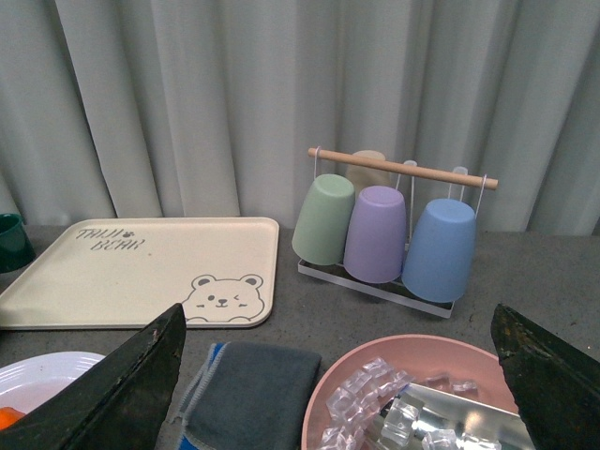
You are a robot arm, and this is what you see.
Distance of the point at <440, 212> from the lens?
A: 60.9 cm
B: 40.9 cm
B

Answer this for the image: the point at <369, 354> closer to the camera than the point at <324, 111>?
A: No
B: Yes
B

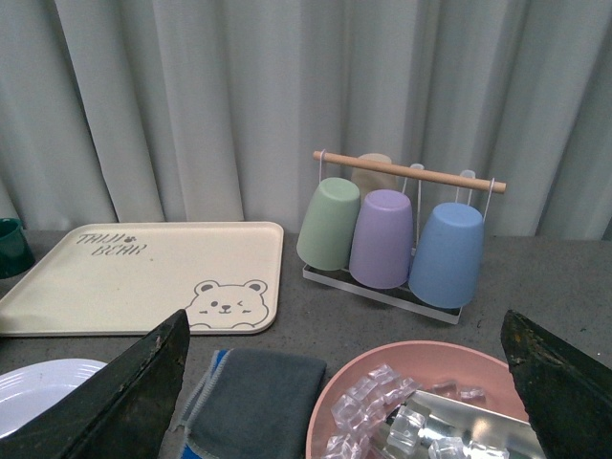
Distance of the point at <371, 345> from the lens?
A: 32.6 cm
B: 22.9 cm
C: 46.4 cm
C

Answer this for the image: the point at <368, 312> closer to the camera than the point at <283, 219>?
A: Yes
B: No
A

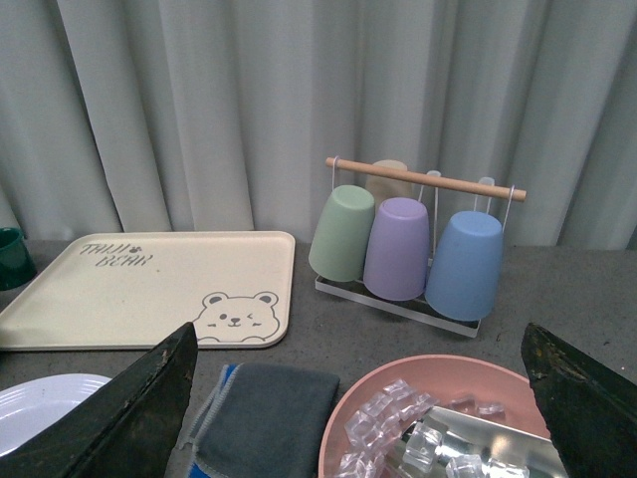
Distance of the point at <365, 220> from the lens?
A: 7.3 cm
B: 25.1 cm
C: 13.6 cm
D: 46.3 cm
D

Answer this for the image: the point at <80, 164> closer to the camera than the point at <262, 309>?
A: No
B: Yes
A

